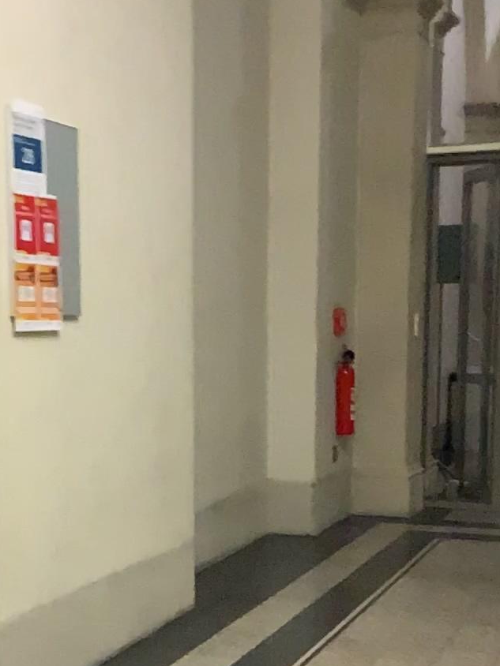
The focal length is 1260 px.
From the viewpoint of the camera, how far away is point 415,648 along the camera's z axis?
4.55 m

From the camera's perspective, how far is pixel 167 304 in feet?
16.3

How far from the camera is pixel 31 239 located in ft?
12.8

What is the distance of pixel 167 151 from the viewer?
494 cm

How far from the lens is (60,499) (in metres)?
4.09

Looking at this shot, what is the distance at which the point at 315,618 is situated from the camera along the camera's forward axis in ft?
16.1

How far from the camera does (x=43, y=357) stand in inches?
156

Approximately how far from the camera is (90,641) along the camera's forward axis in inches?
170

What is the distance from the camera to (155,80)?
15.8 ft
